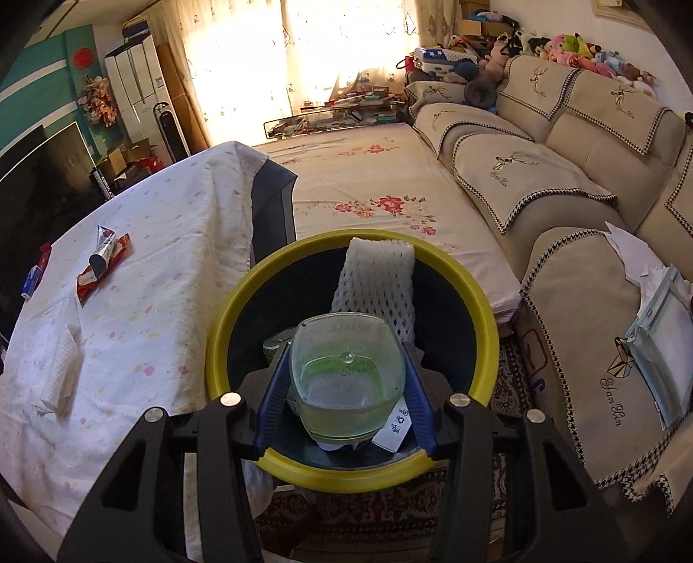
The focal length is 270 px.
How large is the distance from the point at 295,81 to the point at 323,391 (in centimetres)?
286.7

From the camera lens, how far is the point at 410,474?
0.124 metres

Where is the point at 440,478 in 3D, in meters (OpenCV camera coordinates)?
(0.281, 0.566, 0.582)

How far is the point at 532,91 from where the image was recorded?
0.966 m

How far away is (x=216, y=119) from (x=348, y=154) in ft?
5.687

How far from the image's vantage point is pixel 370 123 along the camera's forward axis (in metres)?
2.023

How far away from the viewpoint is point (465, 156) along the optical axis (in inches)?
39.05

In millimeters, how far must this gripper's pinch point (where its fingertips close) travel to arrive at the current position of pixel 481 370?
102

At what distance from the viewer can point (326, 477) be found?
0.129m

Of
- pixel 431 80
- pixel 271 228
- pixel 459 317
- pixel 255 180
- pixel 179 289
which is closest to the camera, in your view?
pixel 179 289

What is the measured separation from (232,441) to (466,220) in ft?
3.705

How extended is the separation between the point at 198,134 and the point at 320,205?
6.823ft

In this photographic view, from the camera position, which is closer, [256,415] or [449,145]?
[256,415]

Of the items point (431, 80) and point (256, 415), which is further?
point (431, 80)

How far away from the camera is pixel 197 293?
198mm

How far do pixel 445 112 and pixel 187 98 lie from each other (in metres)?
2.508

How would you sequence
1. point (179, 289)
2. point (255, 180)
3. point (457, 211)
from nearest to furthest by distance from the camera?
1. point (179, 289)
2. point (255, 180)
3. point (457, 211)

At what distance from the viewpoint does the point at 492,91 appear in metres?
1.303

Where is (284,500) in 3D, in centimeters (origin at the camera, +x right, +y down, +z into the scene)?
(-17.9, 65.4, 58.7)

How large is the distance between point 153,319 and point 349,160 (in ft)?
5.227

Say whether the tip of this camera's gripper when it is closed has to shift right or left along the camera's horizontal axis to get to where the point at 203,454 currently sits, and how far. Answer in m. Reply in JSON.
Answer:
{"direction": "left", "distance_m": 0.037}

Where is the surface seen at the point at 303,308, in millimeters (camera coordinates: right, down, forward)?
(-45, 27, 292)

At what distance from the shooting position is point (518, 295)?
71.6cm

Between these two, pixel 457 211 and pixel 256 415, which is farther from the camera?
pixel 457 211

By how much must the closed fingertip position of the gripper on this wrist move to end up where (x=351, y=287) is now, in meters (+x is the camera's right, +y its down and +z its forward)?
(0.006, -0.032, 0.123)

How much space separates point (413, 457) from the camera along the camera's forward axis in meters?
0.133

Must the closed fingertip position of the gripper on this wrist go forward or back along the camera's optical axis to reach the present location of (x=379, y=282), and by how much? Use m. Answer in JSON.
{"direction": "forward", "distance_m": 0.118}
